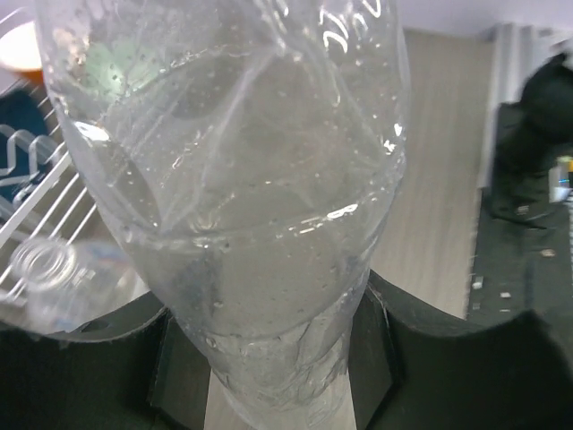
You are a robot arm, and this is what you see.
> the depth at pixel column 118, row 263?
It's 24.3 centimetres away.
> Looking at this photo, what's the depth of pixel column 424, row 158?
About 46.6 centimetres from the camera.
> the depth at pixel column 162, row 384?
Roughly 7.8 centimetres from the viewpoint.
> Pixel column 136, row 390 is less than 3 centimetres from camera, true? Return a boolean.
False
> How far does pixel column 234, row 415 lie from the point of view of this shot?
Its depth is about 32.0 centimetres.
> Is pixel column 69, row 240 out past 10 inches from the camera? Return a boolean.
True
